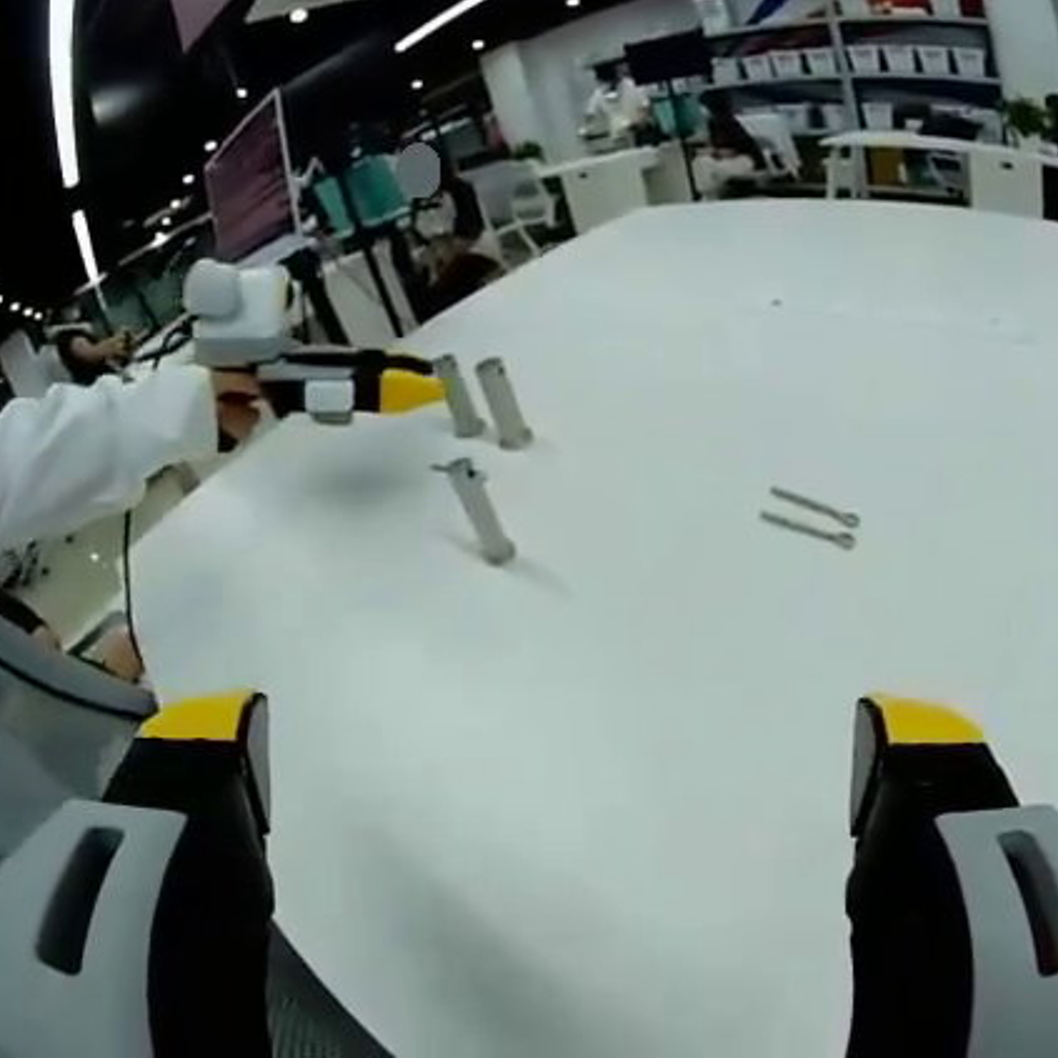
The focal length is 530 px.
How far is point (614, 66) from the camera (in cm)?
429.9
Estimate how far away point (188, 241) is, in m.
4.04
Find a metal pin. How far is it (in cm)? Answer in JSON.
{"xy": [493, 381], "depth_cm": 35.2}
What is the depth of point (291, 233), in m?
0.63
